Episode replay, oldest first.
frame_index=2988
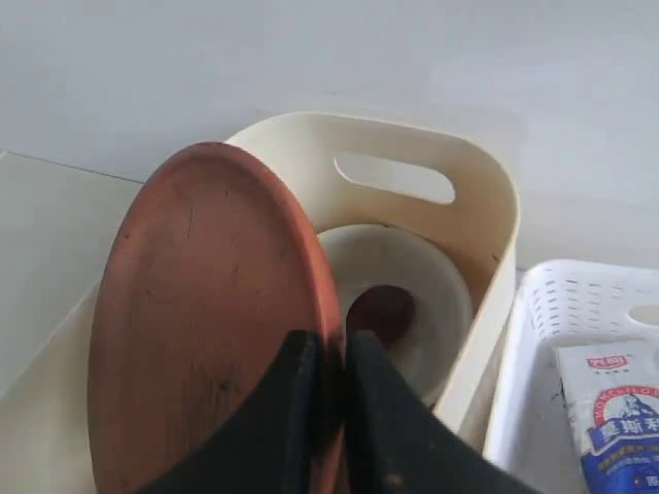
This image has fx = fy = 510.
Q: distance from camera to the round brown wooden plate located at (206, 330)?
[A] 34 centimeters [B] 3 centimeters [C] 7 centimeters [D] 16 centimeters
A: [D] 16 centimeters
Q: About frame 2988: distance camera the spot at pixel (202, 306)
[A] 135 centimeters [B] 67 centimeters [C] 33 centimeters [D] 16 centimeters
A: [D] 16 centimeters
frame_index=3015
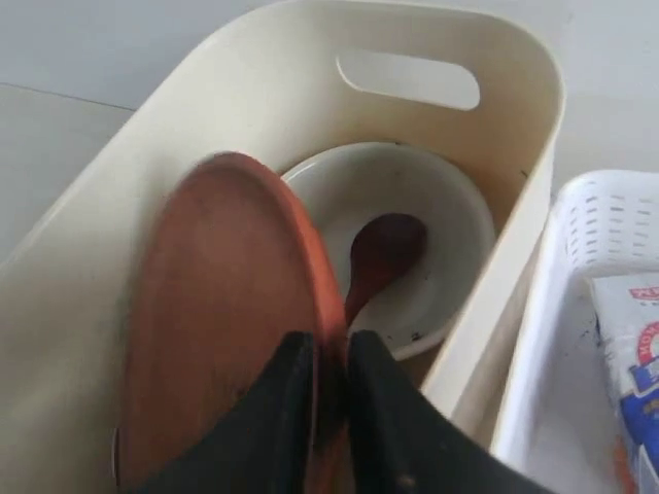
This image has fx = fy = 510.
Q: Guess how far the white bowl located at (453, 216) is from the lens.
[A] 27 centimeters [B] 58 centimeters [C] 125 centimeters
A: [A] 27 centimeters
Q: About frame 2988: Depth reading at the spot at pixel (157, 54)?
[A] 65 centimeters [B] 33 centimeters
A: [B] 33 centimeters
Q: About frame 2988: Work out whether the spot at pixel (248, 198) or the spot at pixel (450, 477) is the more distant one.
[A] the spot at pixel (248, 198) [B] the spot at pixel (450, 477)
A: [A] the spot at pixel (248, 198)
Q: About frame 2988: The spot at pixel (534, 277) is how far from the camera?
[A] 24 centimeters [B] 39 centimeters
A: [A] 24 centimeters
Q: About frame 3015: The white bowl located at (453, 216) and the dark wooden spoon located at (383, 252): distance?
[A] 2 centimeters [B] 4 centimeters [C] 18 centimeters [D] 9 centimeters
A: [B] 4 centimeters
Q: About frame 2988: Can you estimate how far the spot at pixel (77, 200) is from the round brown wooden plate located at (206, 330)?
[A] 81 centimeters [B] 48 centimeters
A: [B] 48 centimeters
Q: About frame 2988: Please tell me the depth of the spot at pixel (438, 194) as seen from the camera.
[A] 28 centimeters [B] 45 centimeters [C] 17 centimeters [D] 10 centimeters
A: [A] 28 centimeters
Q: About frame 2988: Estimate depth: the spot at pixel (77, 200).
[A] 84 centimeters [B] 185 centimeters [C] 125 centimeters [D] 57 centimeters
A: [D] 57 centimeters
